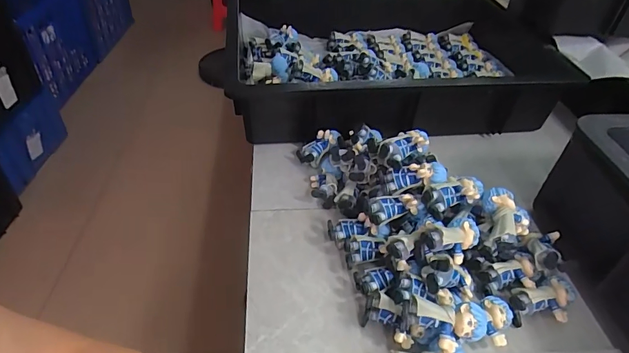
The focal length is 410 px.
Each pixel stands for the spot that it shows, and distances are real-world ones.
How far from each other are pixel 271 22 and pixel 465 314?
0.569m

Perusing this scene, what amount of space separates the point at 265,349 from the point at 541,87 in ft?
1.458

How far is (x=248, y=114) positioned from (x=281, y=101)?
0.051 meters

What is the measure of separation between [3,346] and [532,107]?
58.6cm

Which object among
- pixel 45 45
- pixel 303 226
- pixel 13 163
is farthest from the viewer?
pixel 45 45

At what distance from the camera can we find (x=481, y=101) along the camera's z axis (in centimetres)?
50.9

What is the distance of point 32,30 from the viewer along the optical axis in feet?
6.444

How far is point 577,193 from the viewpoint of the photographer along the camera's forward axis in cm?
40.3

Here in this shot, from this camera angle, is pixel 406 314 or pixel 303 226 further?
pixel 303 226

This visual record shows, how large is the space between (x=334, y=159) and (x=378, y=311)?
17.6 cm

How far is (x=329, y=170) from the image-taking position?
0.461 metres

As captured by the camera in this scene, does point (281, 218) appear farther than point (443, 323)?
Yes

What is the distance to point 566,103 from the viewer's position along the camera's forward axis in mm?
563

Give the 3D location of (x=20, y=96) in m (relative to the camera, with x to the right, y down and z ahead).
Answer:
(-1.087, -0.294, 1.509)

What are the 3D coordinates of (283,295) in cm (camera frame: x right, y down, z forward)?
(-2.8, 10.7, 36.8)

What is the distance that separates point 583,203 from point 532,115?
0.649 ft

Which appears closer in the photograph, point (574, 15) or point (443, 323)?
point (443, 323)

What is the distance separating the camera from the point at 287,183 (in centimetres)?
47.7

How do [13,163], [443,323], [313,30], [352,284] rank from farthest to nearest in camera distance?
[13,163] → [313,30] → [352,284] → [443,323]

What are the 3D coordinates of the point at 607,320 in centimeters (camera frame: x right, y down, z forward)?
(25.5, 12.5, 35.5)

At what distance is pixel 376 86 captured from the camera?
1.541 feet

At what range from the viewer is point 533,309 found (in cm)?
35.0

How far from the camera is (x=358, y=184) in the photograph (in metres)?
0.436
